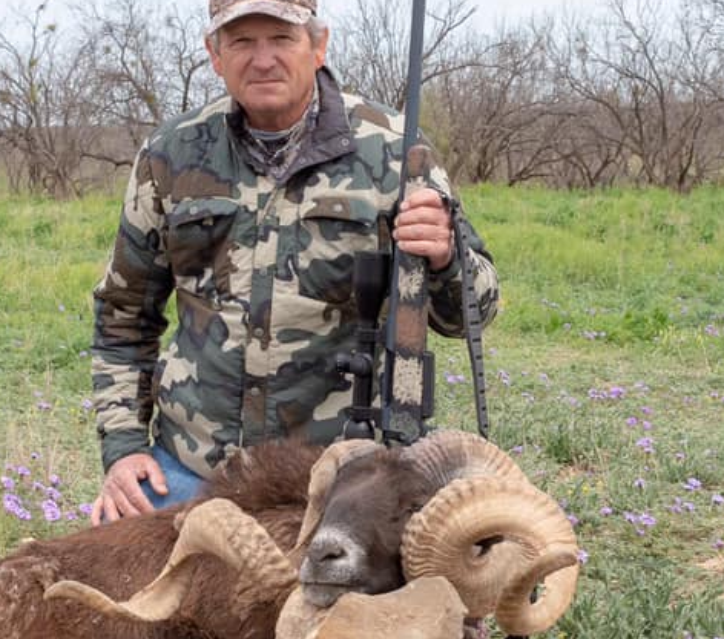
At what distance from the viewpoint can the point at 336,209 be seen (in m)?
4.94

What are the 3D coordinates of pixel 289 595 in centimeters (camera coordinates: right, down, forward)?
(-22, 82, 392)

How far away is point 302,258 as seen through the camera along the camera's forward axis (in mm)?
4960

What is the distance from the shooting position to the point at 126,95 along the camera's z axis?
112 ft

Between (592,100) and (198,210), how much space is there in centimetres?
3180

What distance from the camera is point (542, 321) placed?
13432 mm

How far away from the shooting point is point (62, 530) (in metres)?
6.55

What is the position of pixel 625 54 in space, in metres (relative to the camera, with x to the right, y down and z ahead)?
(6.86, -6.93, 34.92)

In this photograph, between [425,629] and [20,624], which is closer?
[425,629]

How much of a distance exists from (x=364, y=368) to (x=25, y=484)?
3036 millimetres

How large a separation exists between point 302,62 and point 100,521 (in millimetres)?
1859

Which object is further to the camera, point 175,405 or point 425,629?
point 175,405

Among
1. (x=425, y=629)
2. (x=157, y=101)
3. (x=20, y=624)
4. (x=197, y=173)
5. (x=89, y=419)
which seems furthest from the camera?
(x=157, y=101)

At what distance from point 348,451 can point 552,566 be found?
71cm

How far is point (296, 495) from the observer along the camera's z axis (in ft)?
14.1

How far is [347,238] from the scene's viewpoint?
4969mm

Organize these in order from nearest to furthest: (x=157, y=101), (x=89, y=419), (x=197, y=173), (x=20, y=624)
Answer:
(x=20, y=624)
(x=197, y=173)
(x=89, y=419)
(x=157, y=101)

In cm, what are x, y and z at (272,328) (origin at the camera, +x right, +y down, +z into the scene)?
(-34, 3, 496)

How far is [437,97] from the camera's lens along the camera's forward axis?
1366 inches

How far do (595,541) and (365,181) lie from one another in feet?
7.98

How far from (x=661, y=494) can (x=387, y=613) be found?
3917 millimetres

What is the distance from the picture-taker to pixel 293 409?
5.01 m

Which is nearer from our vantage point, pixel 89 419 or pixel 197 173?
pixel 197 173
